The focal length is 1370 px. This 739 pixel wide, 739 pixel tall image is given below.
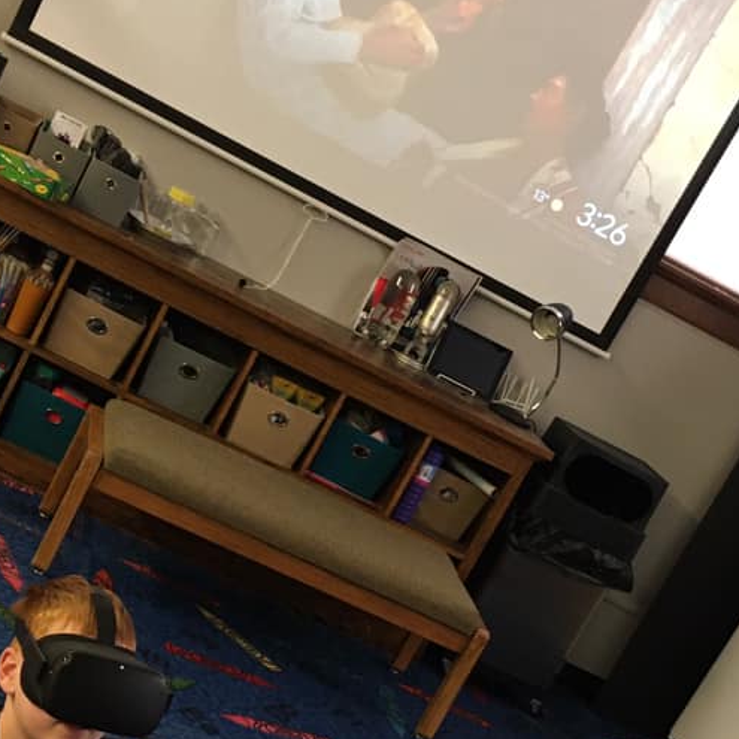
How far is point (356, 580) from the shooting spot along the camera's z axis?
11.6ft

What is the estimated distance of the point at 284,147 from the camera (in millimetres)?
4359

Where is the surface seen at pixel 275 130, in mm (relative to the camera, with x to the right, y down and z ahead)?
(-295, -739, 4350)

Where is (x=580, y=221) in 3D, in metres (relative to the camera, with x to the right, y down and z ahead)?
(0.67, -0.47, 4.50)

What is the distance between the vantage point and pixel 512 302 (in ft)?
14.7

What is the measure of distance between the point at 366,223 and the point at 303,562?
1314mm

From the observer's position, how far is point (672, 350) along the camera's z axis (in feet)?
15.2

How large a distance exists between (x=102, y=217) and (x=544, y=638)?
6.05 feet

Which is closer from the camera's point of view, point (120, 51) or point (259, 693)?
point (259, 693)

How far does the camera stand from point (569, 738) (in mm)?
4242

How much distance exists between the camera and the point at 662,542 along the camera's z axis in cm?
475

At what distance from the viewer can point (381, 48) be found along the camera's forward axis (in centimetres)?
436

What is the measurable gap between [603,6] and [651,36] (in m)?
0.18

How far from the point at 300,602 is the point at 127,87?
166 centimetres

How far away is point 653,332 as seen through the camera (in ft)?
15.2

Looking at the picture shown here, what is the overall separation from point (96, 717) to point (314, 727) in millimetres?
1953

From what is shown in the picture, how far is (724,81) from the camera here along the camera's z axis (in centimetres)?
447

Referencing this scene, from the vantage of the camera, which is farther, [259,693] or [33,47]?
[33,47]

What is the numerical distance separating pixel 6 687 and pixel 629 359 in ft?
10.9

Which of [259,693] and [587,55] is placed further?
[587,55]

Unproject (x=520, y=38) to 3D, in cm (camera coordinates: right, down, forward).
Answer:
(46, -102, 439)
